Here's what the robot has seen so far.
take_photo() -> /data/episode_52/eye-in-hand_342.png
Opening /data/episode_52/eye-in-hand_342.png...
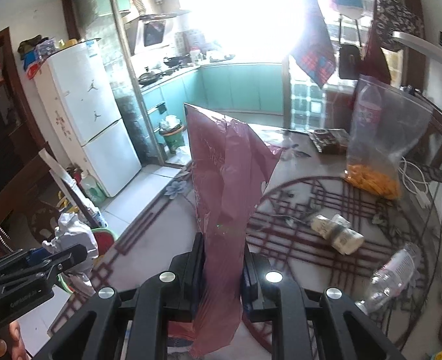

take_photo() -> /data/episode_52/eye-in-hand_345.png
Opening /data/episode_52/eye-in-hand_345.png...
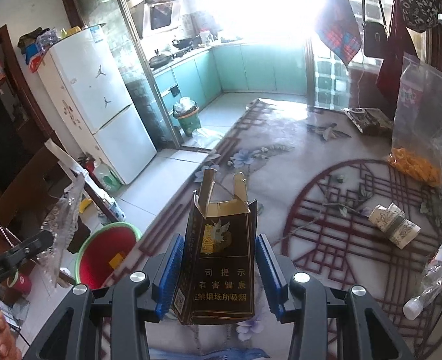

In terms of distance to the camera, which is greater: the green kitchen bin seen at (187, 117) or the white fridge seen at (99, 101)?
The green kitchen bin is further away.
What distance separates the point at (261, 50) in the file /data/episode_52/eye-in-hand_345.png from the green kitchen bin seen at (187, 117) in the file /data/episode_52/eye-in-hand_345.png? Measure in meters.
Estimated: 1.33 meters.
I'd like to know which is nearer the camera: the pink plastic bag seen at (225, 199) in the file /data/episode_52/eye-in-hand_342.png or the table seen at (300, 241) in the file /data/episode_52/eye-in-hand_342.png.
It looks like the pink plastic bag is nearer.
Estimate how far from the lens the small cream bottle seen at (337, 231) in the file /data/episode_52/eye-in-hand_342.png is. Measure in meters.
I'd estimate 0.29 meters.
